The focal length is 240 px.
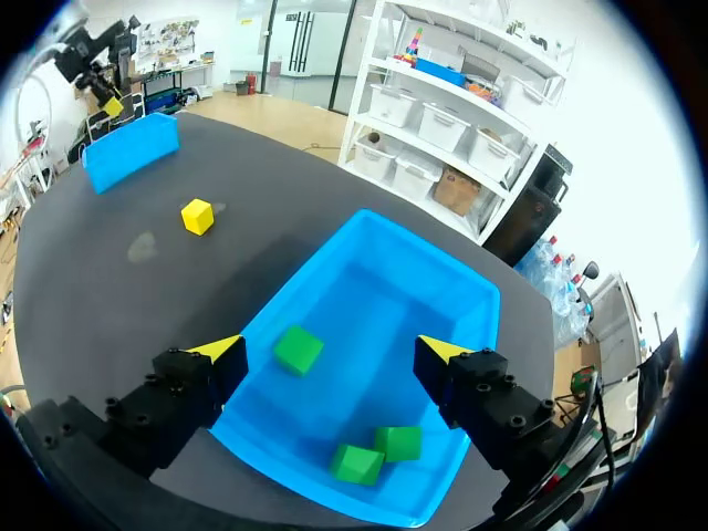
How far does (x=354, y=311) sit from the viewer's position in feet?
0.761

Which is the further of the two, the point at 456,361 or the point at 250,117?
the point at 250,117

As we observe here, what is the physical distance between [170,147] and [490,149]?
138.1cm

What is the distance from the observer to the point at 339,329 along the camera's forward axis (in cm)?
21.7

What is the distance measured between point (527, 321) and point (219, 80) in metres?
4.321

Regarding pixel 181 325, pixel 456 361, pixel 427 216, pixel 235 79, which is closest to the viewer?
pixel 456 361

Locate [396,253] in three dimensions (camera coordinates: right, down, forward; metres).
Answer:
(0.057, -0.005, 0.233)

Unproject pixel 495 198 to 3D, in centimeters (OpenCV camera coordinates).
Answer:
(102.4, -40.1, 127.3)

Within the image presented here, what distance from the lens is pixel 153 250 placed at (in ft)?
0.746

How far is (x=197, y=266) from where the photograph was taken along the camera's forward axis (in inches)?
9.07

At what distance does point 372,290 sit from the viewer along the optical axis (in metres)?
0.252

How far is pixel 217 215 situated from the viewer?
0.285m

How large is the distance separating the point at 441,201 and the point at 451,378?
161.4cm

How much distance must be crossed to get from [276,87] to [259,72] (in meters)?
0.406

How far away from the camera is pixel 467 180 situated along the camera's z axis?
1276mm

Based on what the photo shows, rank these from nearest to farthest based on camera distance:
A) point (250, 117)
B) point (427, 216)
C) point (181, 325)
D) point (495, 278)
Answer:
point (181, 325)
point (495, 278)
point (427, 216)
point (250, 117)

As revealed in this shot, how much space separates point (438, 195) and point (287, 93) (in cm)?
296.2

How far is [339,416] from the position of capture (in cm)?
16.4

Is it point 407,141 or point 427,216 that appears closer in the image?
point 427,216

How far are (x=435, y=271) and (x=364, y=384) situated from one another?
129mm

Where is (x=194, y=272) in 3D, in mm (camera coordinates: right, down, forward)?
(-163, 15, 224)

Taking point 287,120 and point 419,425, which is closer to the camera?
point 419,425

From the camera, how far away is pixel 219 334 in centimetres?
19.1
